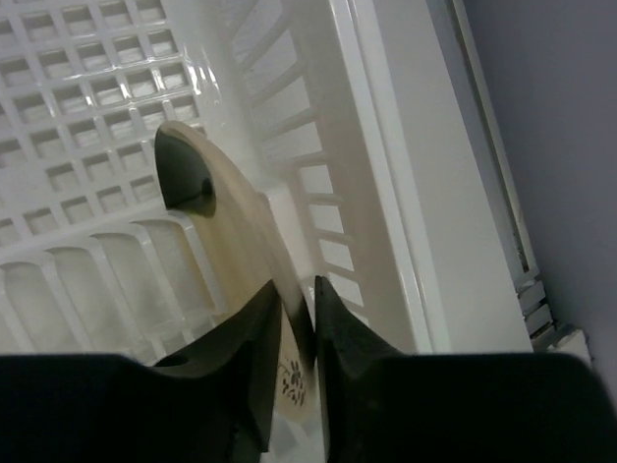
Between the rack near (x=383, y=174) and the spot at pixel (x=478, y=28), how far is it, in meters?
Around 0.272 meters.
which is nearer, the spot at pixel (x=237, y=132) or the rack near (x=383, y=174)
The rack near (x=383, y=174).
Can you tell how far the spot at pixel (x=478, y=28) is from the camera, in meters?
Around 0.335 meters.
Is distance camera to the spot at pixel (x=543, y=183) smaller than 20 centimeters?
No.
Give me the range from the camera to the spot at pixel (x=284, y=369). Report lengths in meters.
Around 0.141 meters.
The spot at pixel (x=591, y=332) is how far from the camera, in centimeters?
Around 39.7 centimeters.
